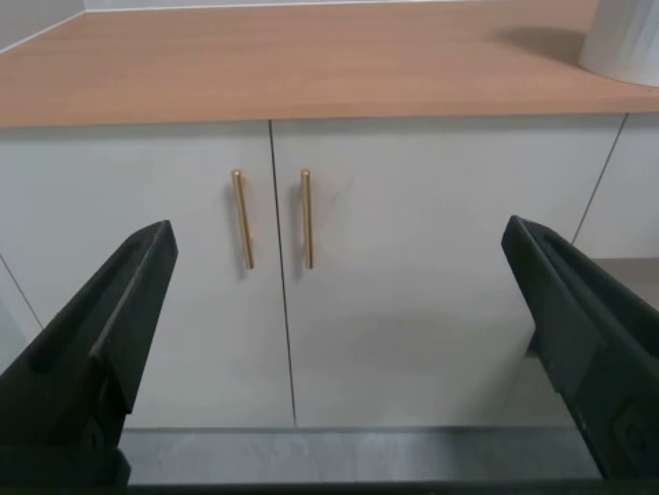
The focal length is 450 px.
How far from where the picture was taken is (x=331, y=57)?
0.623 metres

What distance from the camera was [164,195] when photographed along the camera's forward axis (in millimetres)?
545

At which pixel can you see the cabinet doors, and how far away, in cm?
(422, 275), 65.2 cm

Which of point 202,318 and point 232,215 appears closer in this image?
point 232,215

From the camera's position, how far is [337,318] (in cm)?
70.4

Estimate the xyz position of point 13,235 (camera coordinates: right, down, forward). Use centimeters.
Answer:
(-42.9, -1.6, 57.5)

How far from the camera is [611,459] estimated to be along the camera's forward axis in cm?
8.3

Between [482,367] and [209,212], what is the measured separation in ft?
1.821

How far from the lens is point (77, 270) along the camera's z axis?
61.7cm

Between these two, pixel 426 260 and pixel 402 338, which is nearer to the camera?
pixel 426 260

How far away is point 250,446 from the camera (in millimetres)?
1001

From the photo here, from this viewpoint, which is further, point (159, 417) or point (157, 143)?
point (159, 417)

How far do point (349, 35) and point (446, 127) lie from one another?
1.080ft

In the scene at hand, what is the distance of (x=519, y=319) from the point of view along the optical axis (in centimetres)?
72.0

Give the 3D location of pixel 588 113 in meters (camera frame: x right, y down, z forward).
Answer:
(0.278, -0.144, 0.486)

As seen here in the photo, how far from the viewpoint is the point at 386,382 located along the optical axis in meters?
0.824

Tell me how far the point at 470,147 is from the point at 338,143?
154 mm

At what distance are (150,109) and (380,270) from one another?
36.5 cm
